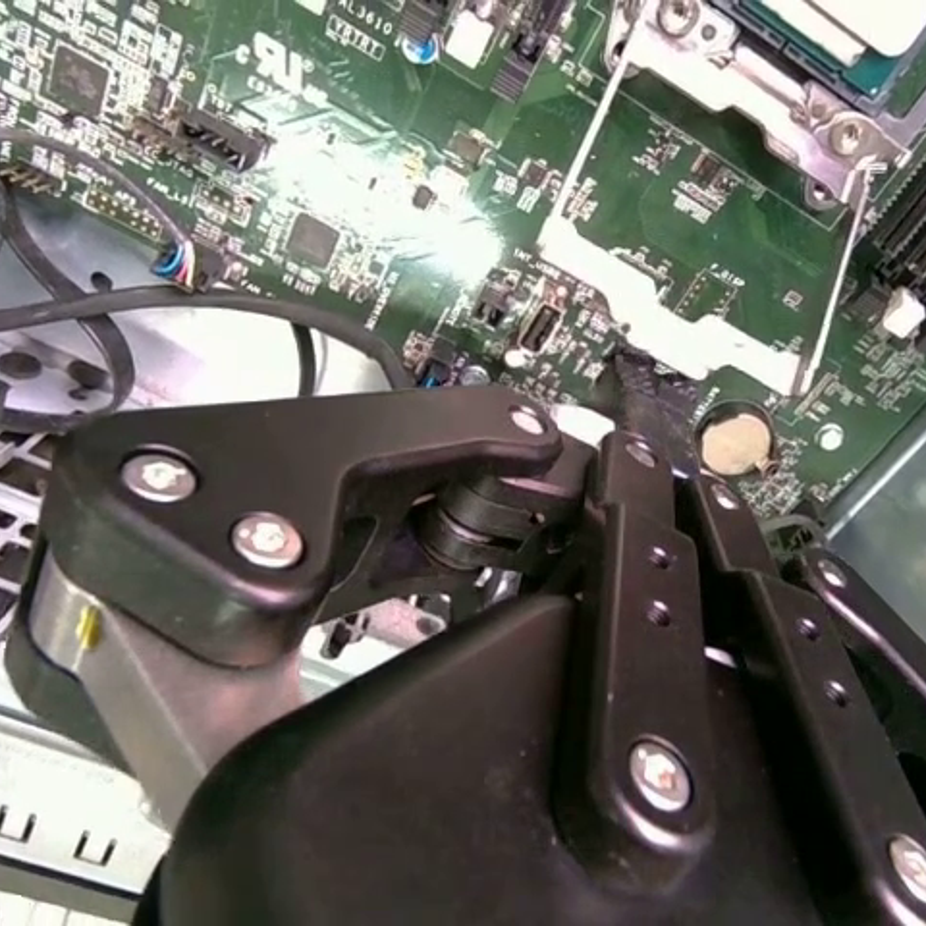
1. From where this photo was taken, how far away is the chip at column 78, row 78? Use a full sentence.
The chip at column 78, row 78 appears at a camera distance of 16.9 cm.
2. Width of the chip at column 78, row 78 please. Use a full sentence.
Measured across, the chip at column 78, row 78 comes to 1.2 cm.
